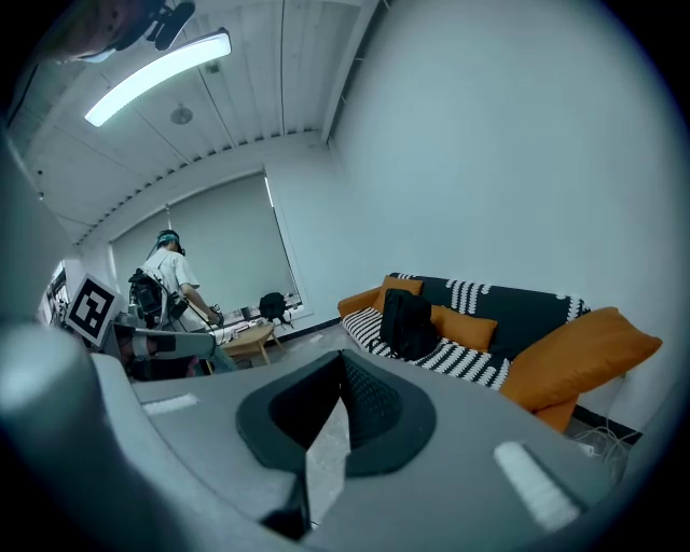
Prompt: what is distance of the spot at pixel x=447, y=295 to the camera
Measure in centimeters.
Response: 104.5 cm

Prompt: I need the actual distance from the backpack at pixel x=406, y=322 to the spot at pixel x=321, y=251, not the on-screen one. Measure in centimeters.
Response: 176.5 cm

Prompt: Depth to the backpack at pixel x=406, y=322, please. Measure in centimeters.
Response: 80.5 cm

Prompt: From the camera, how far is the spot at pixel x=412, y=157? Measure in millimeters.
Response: 1043 mm

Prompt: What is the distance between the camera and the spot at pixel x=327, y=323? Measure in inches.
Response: 96.5 in

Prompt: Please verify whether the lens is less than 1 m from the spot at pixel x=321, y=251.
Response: nope

